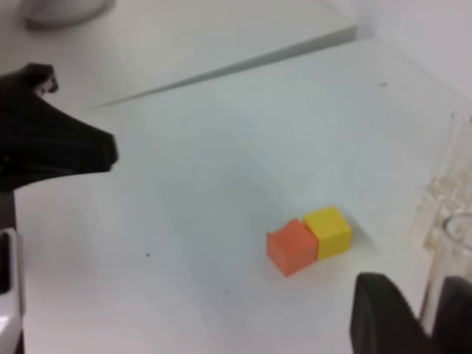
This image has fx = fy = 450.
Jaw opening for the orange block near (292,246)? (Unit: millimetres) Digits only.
48
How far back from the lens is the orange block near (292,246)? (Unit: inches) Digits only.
16.5
